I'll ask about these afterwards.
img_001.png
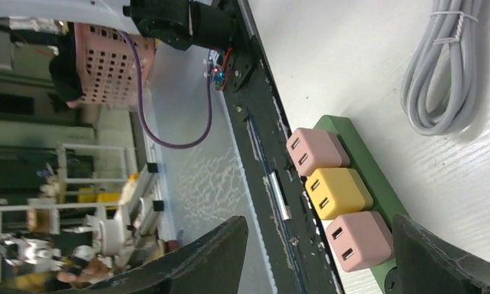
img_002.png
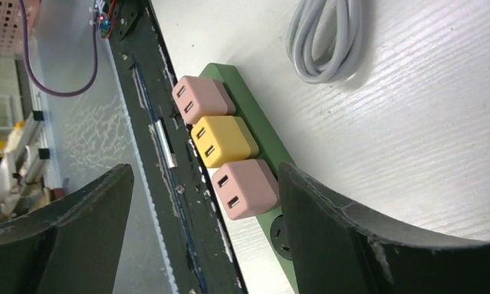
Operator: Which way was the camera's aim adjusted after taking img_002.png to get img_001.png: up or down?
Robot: up
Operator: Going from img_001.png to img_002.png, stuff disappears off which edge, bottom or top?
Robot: top
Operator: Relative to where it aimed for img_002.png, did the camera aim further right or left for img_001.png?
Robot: left
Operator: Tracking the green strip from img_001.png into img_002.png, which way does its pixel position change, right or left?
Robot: left
